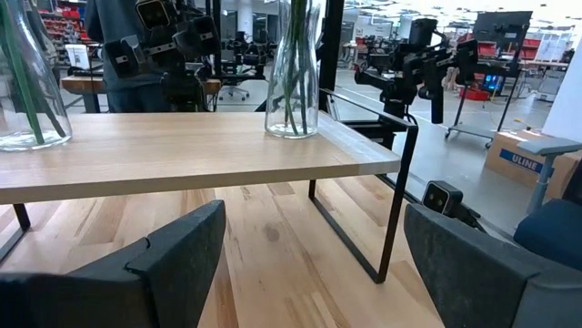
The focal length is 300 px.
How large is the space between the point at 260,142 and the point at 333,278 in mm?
169

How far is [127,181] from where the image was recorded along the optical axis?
201 mm

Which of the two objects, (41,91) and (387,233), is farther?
(387,233)

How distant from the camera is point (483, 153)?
344.7cm

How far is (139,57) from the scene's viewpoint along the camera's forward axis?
1.620 ft

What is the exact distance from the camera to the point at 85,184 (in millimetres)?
194

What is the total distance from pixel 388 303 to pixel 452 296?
0.246 m

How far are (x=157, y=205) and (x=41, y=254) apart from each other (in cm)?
13.9

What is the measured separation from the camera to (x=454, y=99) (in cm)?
487.8

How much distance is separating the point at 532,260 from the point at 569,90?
3.551 m

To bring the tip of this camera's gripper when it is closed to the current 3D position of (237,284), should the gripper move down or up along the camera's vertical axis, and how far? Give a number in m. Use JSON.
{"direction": "down", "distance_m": 0.104}

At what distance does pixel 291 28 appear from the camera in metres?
0.288

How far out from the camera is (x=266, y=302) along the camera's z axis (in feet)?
0.949

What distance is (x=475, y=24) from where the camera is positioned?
3.205m

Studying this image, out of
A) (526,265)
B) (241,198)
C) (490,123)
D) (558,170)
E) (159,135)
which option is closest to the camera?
(526,265)

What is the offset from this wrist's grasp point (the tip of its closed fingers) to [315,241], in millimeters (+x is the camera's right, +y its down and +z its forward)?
(19, 78, 271)

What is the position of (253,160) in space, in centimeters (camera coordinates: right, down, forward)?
(-3.3, -0.5, 24.8)

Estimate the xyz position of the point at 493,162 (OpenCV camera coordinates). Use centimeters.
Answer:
(200.6, -3.7, 292.0)

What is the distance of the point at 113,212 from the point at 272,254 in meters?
0.231

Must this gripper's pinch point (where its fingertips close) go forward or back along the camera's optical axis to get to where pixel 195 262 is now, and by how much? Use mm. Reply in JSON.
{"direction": "back", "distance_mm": 30}

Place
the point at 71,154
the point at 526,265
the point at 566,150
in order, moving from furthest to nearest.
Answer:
the point at 566,150 → the point at 71,154 → the point at 526,265

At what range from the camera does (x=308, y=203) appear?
46.4 cm

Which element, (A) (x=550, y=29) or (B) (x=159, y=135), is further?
(A) (x=550, y=29)

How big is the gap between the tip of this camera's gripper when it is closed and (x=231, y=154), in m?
0.163

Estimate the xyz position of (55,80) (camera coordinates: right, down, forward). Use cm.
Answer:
(-20.6, -7.4, 25.2)

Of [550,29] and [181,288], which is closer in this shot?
[181,288]

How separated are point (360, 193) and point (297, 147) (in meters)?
0.261
